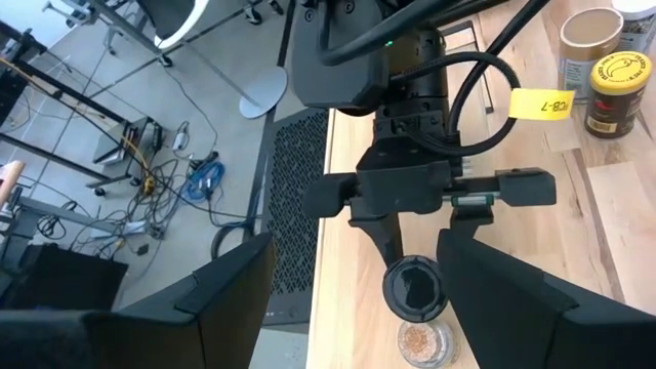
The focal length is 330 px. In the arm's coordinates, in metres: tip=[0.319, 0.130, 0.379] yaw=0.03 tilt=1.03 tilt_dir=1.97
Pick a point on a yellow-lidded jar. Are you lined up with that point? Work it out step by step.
Yellow-lidded jar: at (620, 73)
Where the gripper would land if lowered straight down: (508, 355)
Offset right in the picture ~ 0.188 m
Offset up in the picture ~ 0.244 m
Picture right, in the arm's axes = (cos(yaw), sin(yaw)) = (cos(0.03), sin(0.03)) = (1.000, 0.030)
Picture up, in the arm's axes = (-sin(yaw), cos(yaw)) = (-0.030, 1.000)
Move = offset right * picture right + offset up * picture up = 0.188 * (1.000, 0.030) + 0.244 * (-0.030, 1.000) = (0.181, 0.250) m
Goal = tip + move = (0.319, 0.130) + (0.181, 0.250) = (0.500, 0.380) m
Length of the move = sqrt(0.181**2 + 0.250**2) = 0.309 m
Lined up (within 0.02 m)? 0.309 >= 0.02, so no
